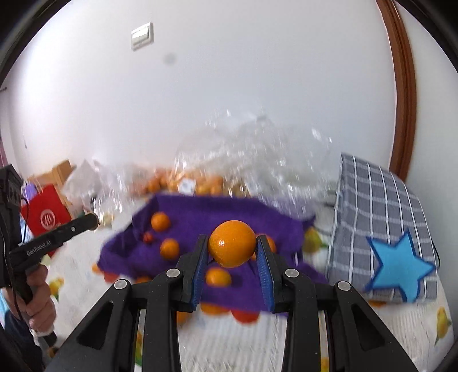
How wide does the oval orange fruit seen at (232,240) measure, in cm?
3.1 centimeters wide.
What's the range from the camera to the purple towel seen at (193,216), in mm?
It's roughly 377 millimeters from the lens.
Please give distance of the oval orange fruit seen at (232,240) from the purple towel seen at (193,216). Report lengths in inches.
It's about 11.2 inches.
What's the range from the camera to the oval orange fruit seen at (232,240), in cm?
Depth: 10.7 centimeters.
